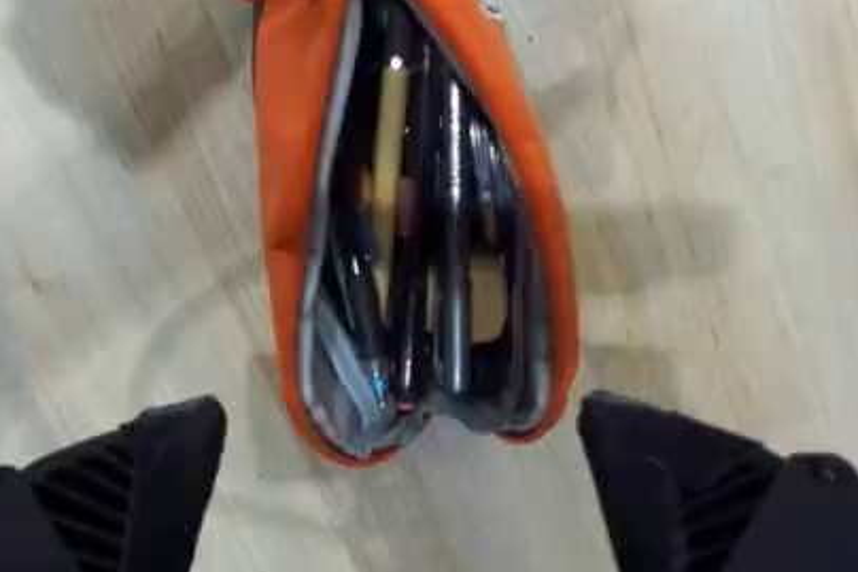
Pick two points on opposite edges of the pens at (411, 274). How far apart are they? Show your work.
True size ≈ 13.7 cm
Endpoints: (406, 409), (420, 39)
Apparent size = √((420 - 406)² + (409 - 39)²) = 370 px
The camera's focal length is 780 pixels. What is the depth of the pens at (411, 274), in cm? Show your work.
Depth = focal length · true size / apparent size = 780 · 13.7 / 370 = 28.9 cm
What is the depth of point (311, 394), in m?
0.259
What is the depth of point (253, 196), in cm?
33.3
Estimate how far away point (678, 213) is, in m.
0.334
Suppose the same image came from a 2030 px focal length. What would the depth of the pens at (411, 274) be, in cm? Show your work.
Depth = focal length · true size / apparent size = 2030 · 13.7 / 370 = 75.2 cm
